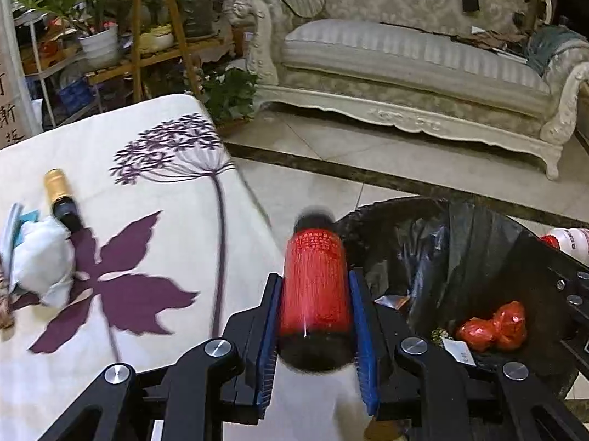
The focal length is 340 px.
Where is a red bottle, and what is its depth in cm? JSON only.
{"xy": [315, 335], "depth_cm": 9.1}
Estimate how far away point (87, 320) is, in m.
0.150
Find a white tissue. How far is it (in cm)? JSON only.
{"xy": [43, 261], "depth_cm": 14.7}
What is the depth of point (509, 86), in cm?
120.1
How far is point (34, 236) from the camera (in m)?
0.149
